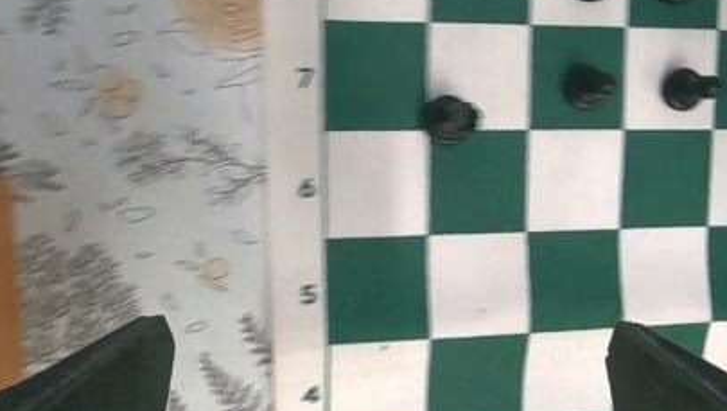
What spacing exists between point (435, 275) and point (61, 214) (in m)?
0.128

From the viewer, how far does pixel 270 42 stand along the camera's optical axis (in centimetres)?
26.1

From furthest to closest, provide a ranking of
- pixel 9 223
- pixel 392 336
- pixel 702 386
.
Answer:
pixel 392 336 → pixel 9 223 → pixel 702 386

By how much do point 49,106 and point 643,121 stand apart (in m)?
0.207

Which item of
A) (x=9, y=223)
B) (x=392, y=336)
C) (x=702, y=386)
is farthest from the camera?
(x=392, y=336)

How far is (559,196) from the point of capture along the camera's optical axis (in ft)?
0.920

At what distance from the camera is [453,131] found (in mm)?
262

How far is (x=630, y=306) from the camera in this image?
286 millimetres

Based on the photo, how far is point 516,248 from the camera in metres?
0.279

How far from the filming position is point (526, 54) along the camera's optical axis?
0.899ft

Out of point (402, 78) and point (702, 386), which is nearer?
point (702, 386)

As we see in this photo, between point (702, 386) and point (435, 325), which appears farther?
point (435, 325)

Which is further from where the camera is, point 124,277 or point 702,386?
point 124,277

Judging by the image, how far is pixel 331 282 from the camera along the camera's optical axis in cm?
27.1

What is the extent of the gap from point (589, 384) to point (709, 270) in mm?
65

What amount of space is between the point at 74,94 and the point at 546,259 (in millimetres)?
172

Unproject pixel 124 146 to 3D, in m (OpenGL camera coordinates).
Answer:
(-0.078, 0.019, -0.260)

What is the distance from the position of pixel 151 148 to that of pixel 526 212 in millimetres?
133

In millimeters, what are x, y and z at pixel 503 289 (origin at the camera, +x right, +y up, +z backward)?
(51, -31, -280)

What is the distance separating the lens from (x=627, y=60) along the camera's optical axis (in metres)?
0.279

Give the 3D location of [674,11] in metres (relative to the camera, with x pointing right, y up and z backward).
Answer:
(0.114, 0.071, -0.280)

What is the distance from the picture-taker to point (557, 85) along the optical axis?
0.276 metres

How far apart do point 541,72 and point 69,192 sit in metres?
0.167
